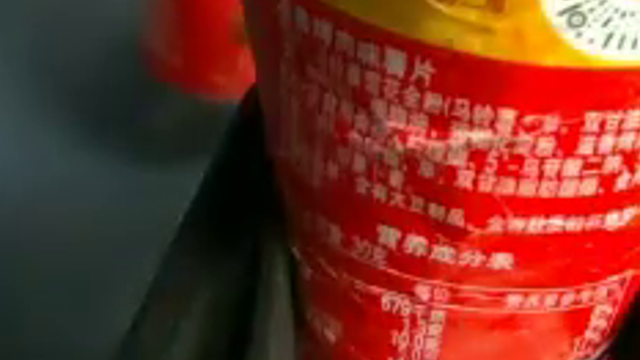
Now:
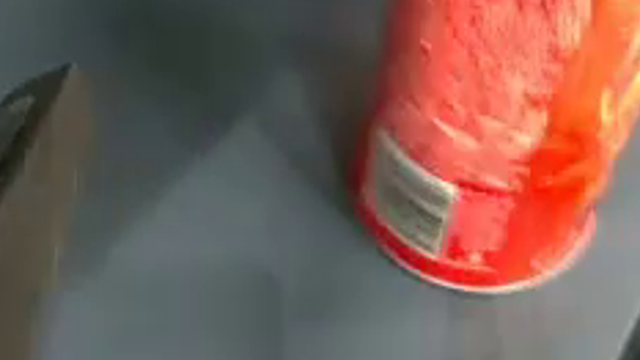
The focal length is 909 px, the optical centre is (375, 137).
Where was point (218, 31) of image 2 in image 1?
[28, 342]
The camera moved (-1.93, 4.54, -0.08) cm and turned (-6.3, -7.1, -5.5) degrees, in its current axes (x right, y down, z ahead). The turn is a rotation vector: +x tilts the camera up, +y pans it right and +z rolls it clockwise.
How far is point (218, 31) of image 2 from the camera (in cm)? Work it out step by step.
Same point in image 1: (28, 342)
Lens distortion: small
Without the rotation = (28, 342) rotated by (6.3, 7.1, 5.5) degrees = (144, 206)
Shift in y = 206 - 31 = 175 px
Pixels from centre = 206 - 137 = 69 px
Depth = (focal length * move down - pixels from centre * move ahead) / shift = (909 * 4.54 - 69 * (-0.08)) / 175 = (4126.86 - (-5.52)) / 175 = 4132.38 / 175 = 23.6 cm
